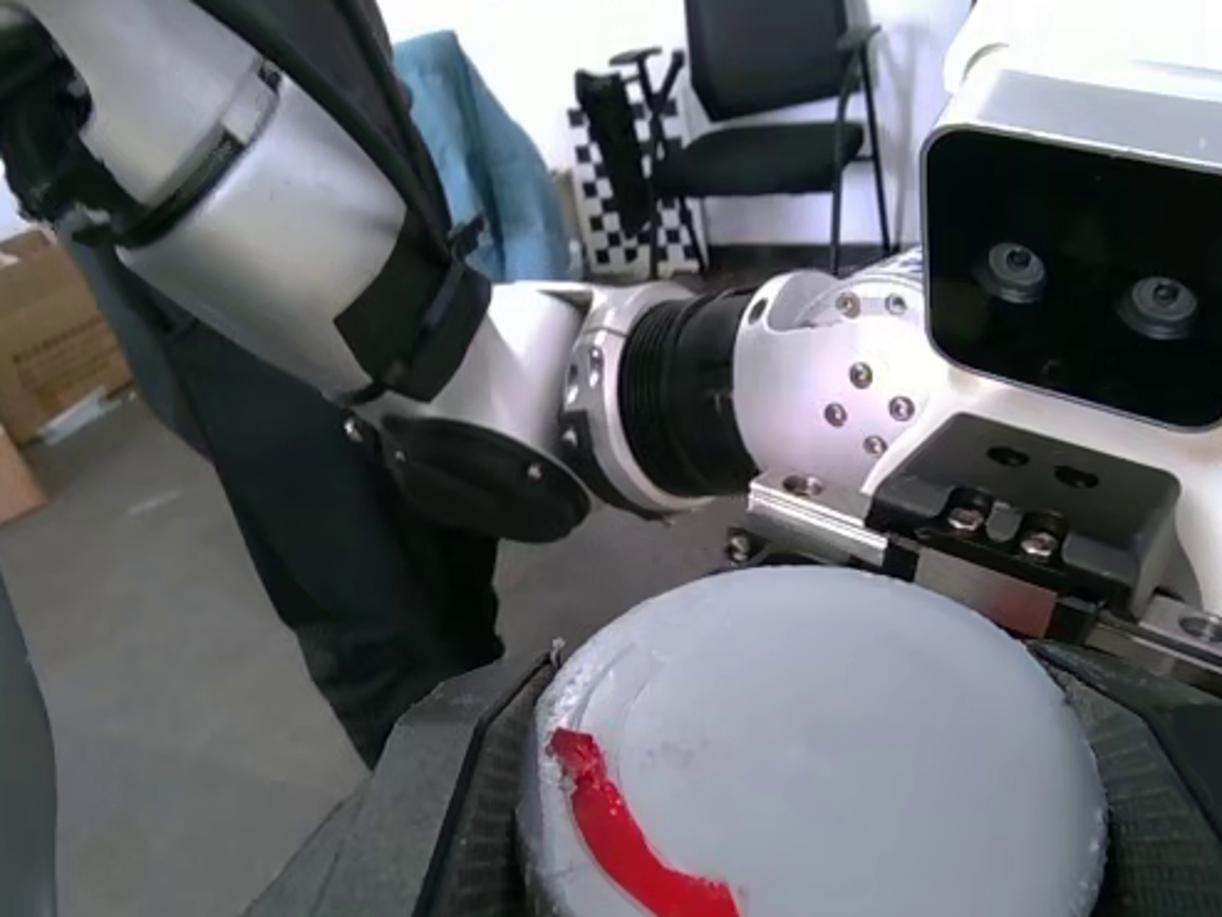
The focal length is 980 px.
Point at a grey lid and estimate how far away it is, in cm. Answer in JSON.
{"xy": [816, 836], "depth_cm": 7.3}
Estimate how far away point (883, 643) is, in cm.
8.8
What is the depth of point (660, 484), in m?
0.29
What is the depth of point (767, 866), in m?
0.07
